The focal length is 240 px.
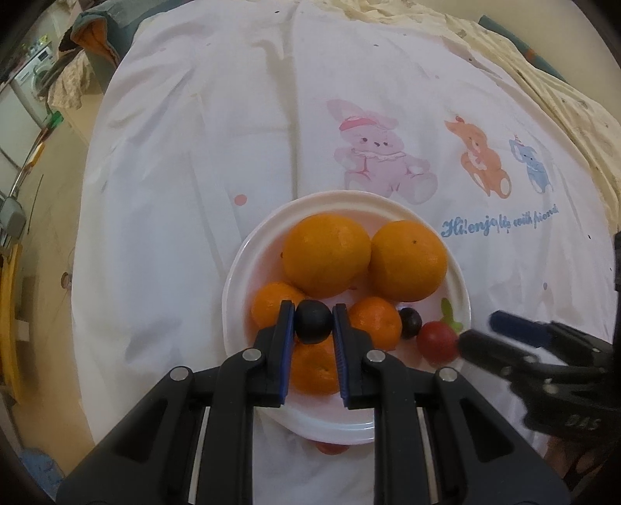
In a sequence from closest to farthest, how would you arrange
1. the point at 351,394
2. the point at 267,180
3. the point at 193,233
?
the point at 351,394 < the point at 193,233 < the point at 267,180

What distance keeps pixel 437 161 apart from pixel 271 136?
190mm

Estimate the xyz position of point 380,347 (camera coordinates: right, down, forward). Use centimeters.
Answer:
(4.8, 6.8, 15.2)

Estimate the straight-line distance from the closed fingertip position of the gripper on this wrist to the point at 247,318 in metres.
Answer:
0.052

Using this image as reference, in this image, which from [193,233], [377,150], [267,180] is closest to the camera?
[193,233]

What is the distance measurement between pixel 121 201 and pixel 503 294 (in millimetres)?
376

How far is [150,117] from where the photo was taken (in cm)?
19.5

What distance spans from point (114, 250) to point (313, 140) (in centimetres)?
21.1

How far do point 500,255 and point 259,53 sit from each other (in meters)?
0.432

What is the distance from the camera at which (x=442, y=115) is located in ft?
0.896

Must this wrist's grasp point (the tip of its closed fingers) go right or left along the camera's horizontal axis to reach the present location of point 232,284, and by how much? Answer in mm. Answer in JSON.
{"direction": "left", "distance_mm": 54}

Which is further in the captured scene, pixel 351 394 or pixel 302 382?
pixel 302 382

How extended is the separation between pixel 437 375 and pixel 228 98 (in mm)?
315

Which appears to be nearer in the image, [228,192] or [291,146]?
[228,192]

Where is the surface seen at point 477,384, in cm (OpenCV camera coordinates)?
(15.5, 12.6, 15.7)

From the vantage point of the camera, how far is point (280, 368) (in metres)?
0.074

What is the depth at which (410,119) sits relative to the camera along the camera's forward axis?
0.263m

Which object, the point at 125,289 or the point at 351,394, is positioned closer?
the point at 351,394

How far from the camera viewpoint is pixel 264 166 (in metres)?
0.208

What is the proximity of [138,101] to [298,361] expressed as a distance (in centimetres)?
33.9

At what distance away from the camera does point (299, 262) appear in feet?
0.491

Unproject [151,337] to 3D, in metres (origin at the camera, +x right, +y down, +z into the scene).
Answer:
(-0.113, 0.062, 0.132)

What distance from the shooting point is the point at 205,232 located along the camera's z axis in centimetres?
17.8

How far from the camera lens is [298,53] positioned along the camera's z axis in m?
0.277

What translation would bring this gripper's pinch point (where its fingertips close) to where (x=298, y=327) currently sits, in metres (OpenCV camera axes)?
(-0.006, 0.003, -0.020)

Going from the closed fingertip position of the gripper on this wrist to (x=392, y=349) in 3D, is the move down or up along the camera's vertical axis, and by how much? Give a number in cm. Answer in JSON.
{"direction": "down", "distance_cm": 3.8}

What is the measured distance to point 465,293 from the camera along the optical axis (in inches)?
6.96
